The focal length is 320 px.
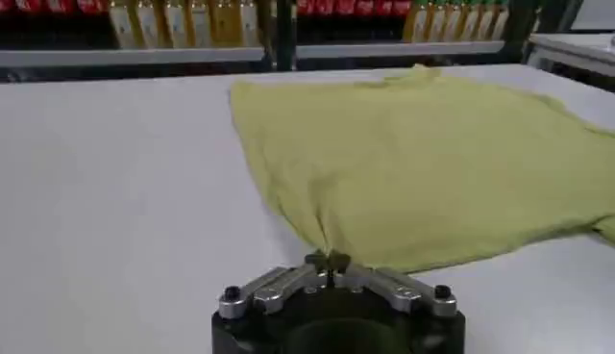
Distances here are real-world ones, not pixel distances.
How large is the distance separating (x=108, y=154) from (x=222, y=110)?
164 millimetres

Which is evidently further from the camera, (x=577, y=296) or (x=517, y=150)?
(x=517, y=150)

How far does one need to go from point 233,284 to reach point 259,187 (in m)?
0.112

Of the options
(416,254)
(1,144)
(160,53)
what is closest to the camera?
(416,254)

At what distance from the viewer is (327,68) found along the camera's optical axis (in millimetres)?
1327

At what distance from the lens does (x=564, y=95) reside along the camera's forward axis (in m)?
0.594

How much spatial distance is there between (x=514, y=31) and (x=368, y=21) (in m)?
0.617

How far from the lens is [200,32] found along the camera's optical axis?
3.228ft

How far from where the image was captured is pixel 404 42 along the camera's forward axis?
118.0 centimetres

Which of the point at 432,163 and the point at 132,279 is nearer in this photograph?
the point at 132,279

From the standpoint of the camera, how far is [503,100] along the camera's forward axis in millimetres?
538

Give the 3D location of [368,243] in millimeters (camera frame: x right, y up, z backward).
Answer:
(47, -49, -249)

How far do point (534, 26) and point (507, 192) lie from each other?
1.236 meters

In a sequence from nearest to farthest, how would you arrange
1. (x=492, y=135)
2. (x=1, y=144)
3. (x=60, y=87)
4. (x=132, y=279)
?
(x=132, y=279) → (x=1, y=144) → (x=492, y=135) → (x=60, y=87)

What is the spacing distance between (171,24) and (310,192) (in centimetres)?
91.4

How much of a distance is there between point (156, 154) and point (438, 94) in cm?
46.0

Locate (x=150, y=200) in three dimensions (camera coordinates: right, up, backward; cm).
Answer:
(-14.0, -1.7, -28.0)

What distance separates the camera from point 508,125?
456 mm

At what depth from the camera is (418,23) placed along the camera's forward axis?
1.162m

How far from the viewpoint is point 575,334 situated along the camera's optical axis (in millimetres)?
197

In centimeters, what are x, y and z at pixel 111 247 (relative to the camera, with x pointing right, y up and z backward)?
(-14.6, -4.9, -23.3)

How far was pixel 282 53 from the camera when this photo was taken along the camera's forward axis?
38.85 inches

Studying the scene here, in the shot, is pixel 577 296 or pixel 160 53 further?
pixel 160 53
